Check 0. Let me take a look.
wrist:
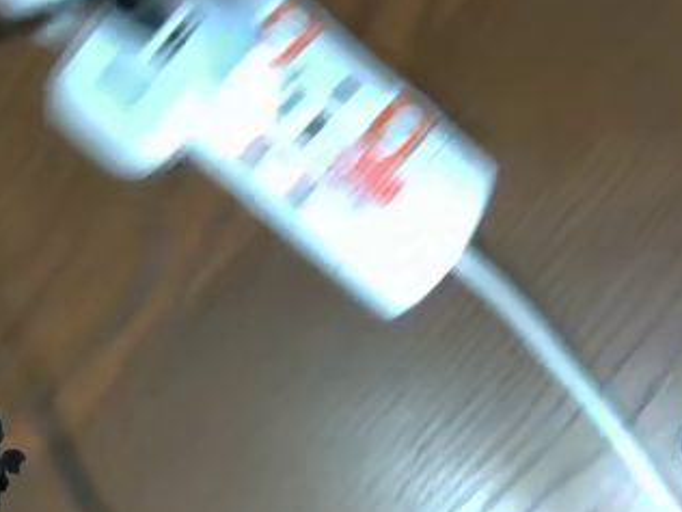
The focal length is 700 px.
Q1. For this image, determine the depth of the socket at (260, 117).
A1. 10.0 inches

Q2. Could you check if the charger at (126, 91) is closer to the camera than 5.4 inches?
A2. nope

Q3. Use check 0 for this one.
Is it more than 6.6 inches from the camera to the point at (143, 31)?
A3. yep

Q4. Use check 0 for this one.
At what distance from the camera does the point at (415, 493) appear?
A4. 12.0 inches

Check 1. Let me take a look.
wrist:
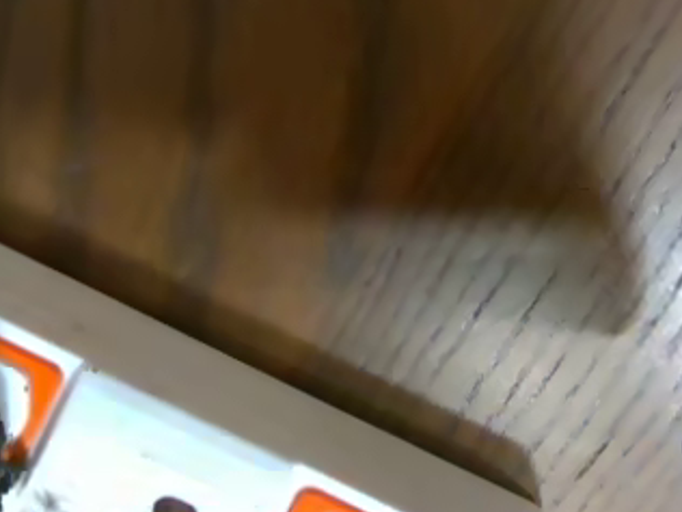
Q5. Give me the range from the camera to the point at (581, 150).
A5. 4.1 inches

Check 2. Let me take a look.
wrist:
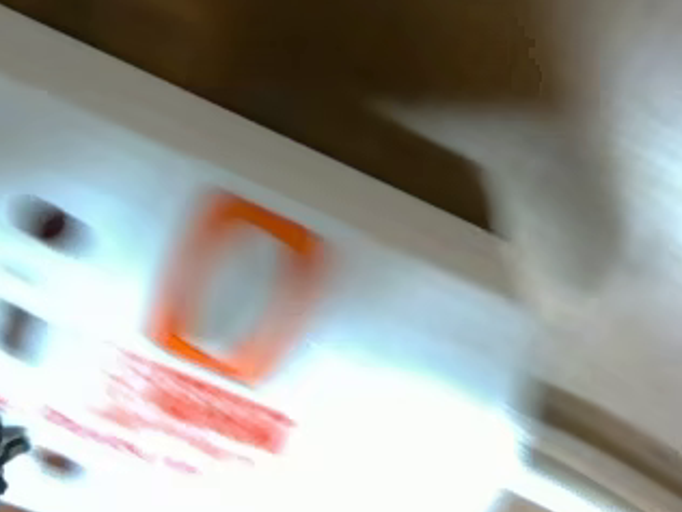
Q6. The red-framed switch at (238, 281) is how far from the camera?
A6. 3.5 inches

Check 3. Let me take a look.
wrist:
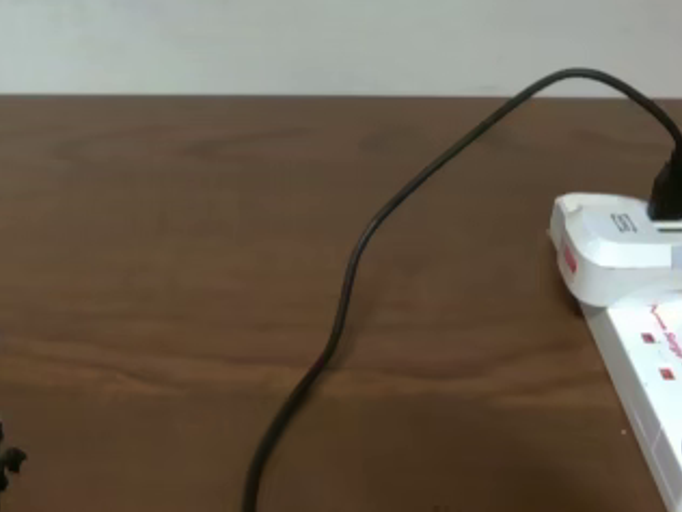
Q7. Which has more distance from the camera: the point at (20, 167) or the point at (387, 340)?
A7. the point at (20, 167)

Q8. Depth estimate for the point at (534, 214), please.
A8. 18.1 inches

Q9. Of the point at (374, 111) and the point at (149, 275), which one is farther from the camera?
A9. the point at (374, 111)

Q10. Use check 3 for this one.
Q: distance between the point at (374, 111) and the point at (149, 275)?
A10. 10.6 inches

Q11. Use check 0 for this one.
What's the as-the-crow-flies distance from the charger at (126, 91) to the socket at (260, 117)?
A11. 2.0 inches

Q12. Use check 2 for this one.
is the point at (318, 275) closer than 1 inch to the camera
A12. nope

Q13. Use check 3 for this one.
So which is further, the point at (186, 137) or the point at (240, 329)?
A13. the point at (186, 137)

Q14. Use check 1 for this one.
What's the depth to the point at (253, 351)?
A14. 4.7 inches

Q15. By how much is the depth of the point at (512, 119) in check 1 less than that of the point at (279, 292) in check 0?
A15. 7.5 inches

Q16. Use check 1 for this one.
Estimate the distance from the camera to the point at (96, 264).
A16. 4.6 inches

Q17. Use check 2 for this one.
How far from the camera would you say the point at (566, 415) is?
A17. 5.2 inches

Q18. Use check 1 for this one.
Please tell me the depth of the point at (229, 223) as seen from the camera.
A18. 4.4 inches

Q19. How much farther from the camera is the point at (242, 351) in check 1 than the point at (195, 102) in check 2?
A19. 1.3 inches

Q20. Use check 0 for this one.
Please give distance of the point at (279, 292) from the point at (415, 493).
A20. 4.0 inches

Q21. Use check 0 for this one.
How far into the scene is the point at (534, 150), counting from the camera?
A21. 10.9 inches

